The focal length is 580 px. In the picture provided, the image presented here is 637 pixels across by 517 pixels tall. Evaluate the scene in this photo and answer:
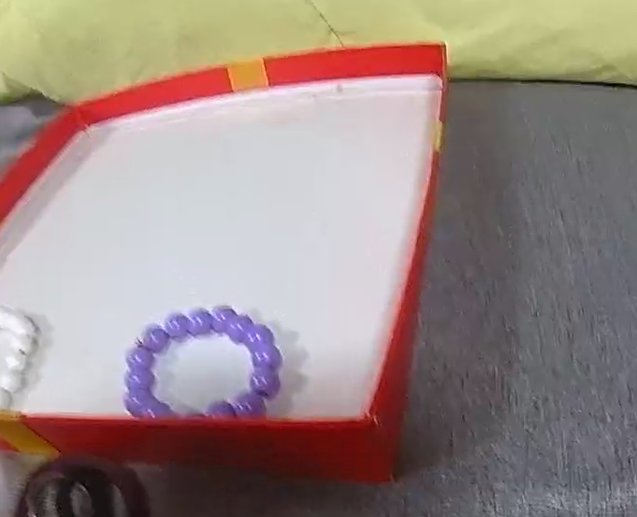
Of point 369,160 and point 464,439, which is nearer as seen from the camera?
point 464,439

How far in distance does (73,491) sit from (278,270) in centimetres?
11.1

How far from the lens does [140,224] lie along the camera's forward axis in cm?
28.0

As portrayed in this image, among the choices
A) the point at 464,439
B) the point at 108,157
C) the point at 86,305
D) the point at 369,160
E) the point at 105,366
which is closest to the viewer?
the point at 464,439

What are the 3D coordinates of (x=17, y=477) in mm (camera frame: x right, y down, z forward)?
(-113, 72, 180)

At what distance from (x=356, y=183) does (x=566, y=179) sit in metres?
0.095

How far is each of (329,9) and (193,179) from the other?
15.8 centimetres

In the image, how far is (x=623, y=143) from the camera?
272 mm

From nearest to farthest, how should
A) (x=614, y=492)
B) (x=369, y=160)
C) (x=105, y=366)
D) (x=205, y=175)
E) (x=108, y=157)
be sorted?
(x=614, y=492) < (x=105, y=366) < (x=369, y=160) < (x=205, y=175) < (x=108, y=157)

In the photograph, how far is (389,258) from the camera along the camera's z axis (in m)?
0.216

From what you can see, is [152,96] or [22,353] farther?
[152,96]

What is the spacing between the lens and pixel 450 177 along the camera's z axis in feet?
0.855

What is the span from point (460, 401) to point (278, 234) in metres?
0.111

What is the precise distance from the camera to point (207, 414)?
173mm

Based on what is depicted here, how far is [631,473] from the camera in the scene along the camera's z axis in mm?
134

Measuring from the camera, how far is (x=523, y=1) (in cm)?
32.1

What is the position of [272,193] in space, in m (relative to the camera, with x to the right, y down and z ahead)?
(-0.021, -0.031, 0.270)

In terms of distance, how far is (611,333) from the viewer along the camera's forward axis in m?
0.175

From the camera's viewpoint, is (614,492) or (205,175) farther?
(205,175)

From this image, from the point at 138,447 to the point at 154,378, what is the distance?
0.119ft

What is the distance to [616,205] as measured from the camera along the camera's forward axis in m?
0.230

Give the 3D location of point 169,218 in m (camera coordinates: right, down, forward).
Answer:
(-0.072, -0.022, 0.276)

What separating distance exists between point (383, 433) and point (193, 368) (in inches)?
3.25
